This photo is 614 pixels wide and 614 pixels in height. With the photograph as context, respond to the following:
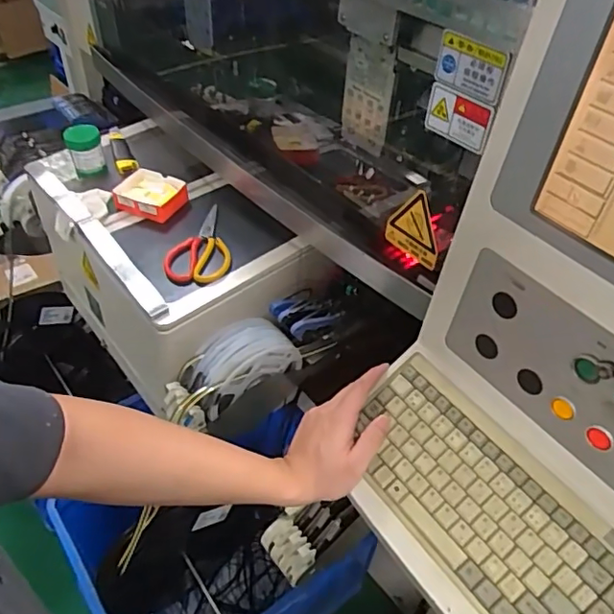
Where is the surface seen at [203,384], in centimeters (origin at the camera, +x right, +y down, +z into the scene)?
(-15.5, 11.6, 84.1)

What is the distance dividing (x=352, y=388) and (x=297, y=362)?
14.22 inches

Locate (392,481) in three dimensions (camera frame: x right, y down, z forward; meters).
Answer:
(0.084, 0.170, 0.547)

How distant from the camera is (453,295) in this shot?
541mm

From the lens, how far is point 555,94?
0.390 meters

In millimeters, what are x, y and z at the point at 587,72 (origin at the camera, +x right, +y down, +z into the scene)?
(185, -154, 368)

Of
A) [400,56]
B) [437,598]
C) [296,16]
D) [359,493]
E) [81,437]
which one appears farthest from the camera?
[296,16]

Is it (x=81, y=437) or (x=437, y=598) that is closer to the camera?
(x=81, y=437)

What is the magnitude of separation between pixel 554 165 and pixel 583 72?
0.207ft

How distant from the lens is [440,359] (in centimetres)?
57.7

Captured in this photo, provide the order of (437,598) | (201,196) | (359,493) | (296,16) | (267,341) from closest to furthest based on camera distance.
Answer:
(437,598) → (359,493) → (267,341) → (201,196) → (296,16)

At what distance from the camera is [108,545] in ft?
3.805

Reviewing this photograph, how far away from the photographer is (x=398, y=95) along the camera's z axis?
852mm

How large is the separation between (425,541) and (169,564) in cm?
81.7

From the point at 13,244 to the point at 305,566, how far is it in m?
1.025

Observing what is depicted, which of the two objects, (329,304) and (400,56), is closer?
(400,56)

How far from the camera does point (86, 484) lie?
1.504 feet

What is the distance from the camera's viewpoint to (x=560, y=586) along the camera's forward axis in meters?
0.462

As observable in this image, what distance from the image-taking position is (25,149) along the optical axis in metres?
1.376

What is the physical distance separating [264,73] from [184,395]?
863 millimetres

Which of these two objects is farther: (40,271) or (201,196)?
(40,271)

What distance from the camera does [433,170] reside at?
0.939m

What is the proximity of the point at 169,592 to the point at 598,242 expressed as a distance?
1112 millimetres
